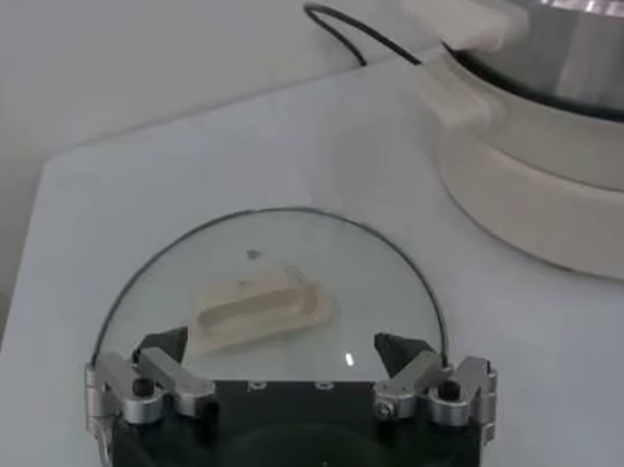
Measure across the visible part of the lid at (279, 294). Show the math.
Actual size ≈ 26.3 cm
Edges: (123, 294), (431, 294)
Size in the image = 431 - 123 = 308 px
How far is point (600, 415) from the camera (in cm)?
28.9
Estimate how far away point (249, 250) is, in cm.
42.9
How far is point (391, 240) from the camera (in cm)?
41.4
